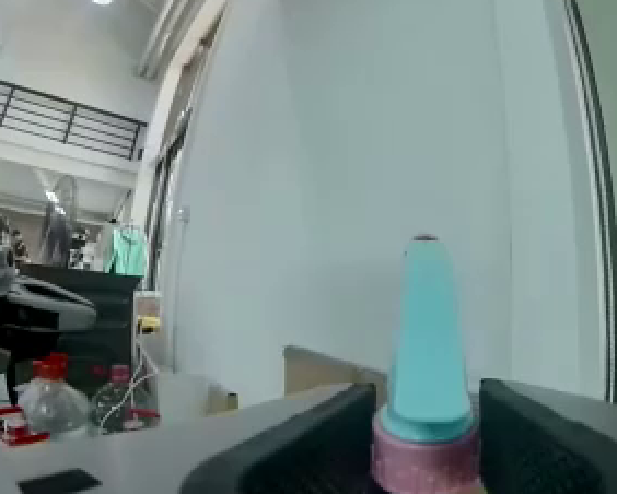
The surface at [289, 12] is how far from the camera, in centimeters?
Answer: 130.9 cm.
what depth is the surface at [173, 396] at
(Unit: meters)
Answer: 1.271 m.
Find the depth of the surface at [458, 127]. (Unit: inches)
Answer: 20.6 in.
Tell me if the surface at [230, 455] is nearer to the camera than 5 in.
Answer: Yes.
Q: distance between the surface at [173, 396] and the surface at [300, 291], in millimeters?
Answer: 778 mm.
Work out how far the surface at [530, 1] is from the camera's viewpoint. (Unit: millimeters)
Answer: 381 mm.
